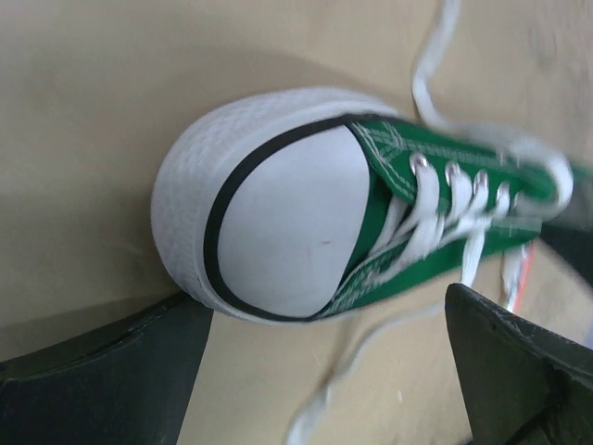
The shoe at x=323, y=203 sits 45 millimeters from the gripper's fingertips.
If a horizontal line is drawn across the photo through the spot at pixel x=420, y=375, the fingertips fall above it.
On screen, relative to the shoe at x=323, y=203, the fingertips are lower.
